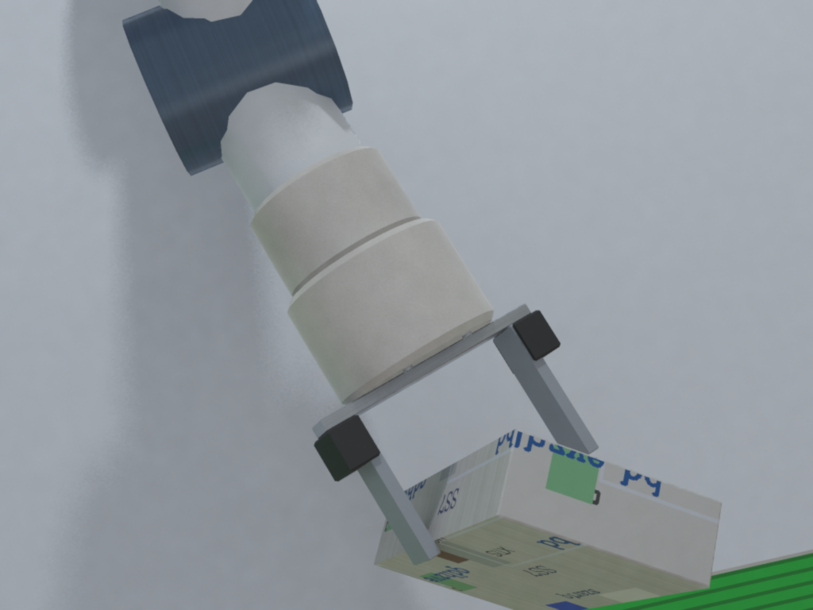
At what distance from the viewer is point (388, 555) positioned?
0.56 meters

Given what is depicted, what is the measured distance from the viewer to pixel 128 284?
693 mm

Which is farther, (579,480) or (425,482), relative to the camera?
(425,482)

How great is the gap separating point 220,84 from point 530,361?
0.634 ft

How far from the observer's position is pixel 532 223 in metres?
0.70

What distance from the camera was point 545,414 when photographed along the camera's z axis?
55.5 cm

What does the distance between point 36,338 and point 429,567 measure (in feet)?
0.94

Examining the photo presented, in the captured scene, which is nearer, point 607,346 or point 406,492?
point 406,492

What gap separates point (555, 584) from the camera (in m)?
0.52

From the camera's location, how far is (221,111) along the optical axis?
1.728ft

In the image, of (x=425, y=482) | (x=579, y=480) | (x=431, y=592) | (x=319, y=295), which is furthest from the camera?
(x=431, y=592)

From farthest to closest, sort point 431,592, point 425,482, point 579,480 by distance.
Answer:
point 431,592 → point 425,482 → point 579,480

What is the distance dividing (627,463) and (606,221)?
14.6 centimetres

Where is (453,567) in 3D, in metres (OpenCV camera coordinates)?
(0.022, 0.124, 0.542)

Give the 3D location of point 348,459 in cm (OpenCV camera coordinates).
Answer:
(-2.5, 6.7, 49.8)

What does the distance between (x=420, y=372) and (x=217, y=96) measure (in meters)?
0.16

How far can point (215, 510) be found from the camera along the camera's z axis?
26.12 inches

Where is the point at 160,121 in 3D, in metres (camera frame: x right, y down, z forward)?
(-0.154, -0.115, 0.716)

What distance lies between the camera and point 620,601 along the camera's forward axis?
0.52 metres

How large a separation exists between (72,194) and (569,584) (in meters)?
0.39

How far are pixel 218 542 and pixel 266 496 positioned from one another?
3.7cm

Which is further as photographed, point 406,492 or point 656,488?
point 406,492

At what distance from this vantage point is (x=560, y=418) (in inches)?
21.47
